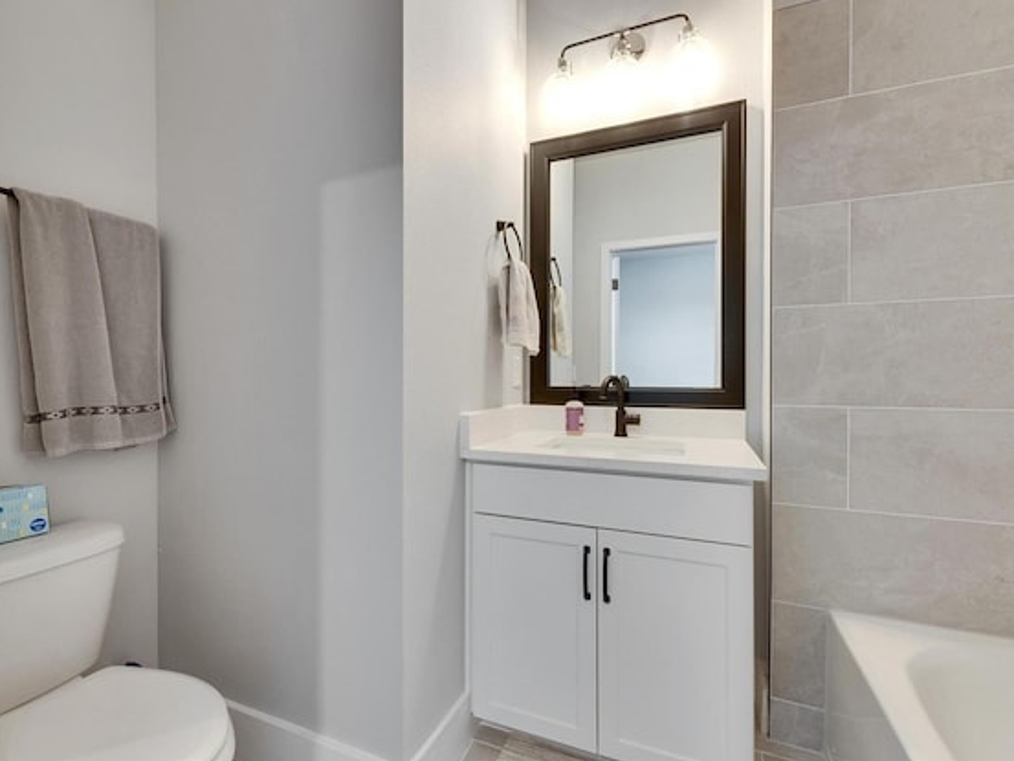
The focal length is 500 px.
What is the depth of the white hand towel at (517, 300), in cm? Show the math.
Edge pixels: (514, 256), (526, 353)
Physical span ≈ 32.4 cm
Span in the image = √((526 − 514)² + (353 − 256)²) = 98 px
Distance = focal length × physical span / span in the image = 500 × 32.4 / 98 = 165.3 cm
